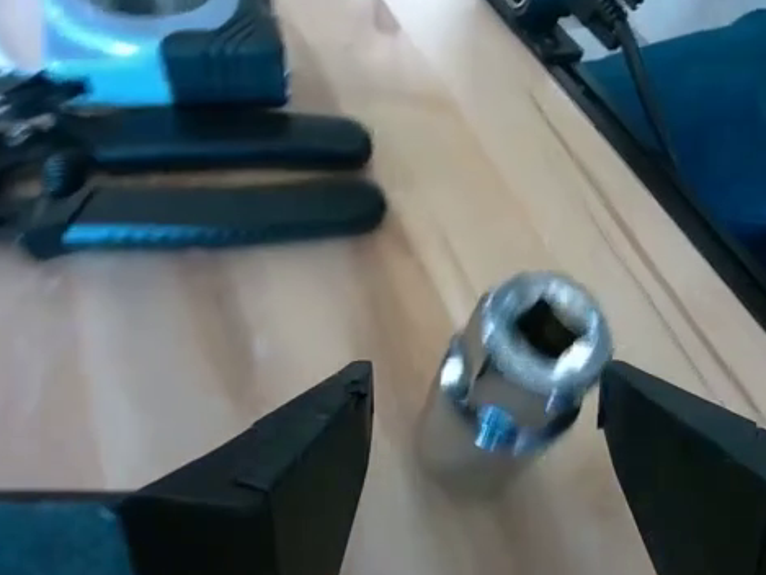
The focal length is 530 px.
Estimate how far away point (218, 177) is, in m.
0.162
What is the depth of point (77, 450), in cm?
11.3
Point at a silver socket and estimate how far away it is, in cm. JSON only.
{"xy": [528, 355], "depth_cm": 8.7}
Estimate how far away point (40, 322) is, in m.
0.127
